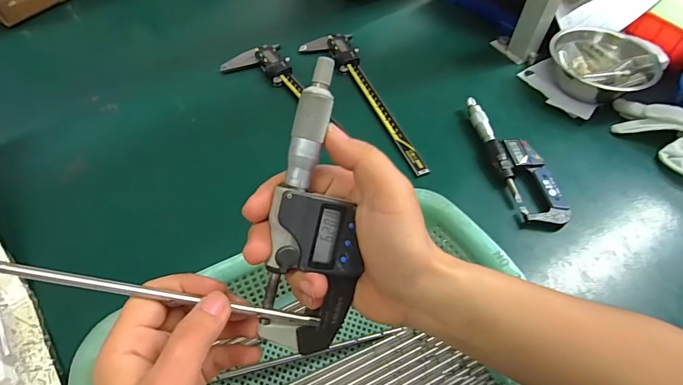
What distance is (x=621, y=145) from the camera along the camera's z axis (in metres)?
0.481

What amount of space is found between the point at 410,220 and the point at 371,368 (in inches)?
6.81

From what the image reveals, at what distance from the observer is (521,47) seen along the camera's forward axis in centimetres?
56.0

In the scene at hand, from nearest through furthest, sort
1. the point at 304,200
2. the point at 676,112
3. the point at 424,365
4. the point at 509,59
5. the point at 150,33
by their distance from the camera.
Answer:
the point at 304,200 → the point at 424,365 → the point at 676,112 → the point at 509,59 → the point at 150,33

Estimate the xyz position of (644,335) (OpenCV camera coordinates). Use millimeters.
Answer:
(167, 79, 219)

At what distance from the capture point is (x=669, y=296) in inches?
14.26

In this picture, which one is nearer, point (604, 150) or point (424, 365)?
point (424, 365)

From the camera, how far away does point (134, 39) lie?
651 mm

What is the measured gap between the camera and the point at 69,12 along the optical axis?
0.663 metres

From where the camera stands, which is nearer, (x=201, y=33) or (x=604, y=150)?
(x=604, y=150)

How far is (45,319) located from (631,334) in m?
0.439

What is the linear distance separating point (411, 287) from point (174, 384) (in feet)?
0.377

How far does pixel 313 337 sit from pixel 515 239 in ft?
0.869

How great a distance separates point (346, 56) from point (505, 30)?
25.0cm

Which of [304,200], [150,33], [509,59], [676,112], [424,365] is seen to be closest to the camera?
[304,200]

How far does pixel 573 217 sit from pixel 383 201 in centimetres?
30.8

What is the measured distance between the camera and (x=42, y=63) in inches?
24.04

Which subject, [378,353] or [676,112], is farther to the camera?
[676,112]

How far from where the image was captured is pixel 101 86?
1.797ft

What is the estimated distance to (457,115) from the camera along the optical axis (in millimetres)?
512

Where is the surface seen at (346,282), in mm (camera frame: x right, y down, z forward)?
(3, 52, 229)

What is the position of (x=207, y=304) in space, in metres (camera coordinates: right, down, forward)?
(-0.068, 0.057, 0.203)

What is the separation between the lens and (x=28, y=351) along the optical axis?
12.82 inches
